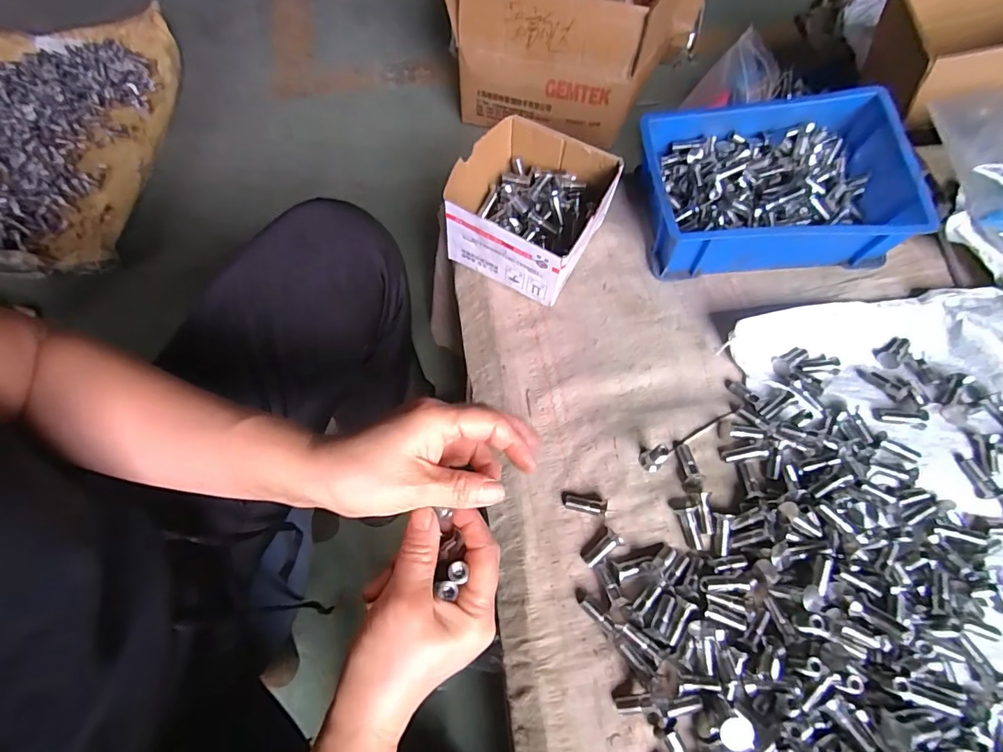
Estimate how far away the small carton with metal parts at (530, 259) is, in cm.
49.1
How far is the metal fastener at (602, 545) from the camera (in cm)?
39.1
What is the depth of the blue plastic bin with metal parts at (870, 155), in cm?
50.9
